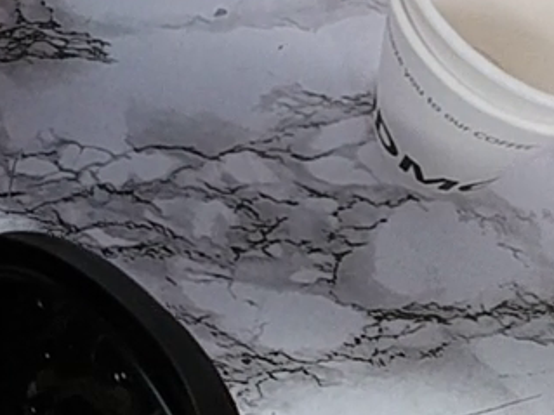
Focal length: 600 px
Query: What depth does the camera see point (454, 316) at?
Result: 239 mm.
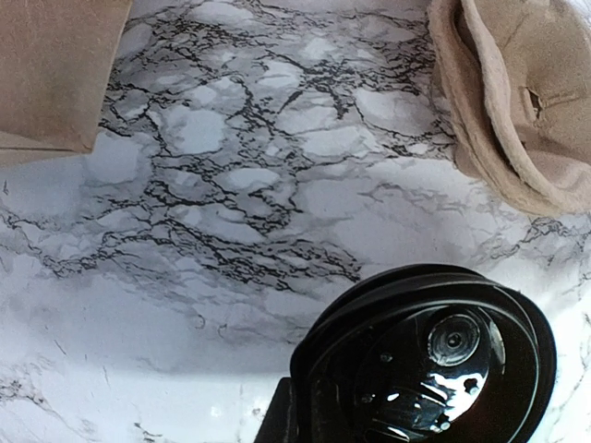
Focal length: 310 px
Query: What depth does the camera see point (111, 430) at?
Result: 119 mm.
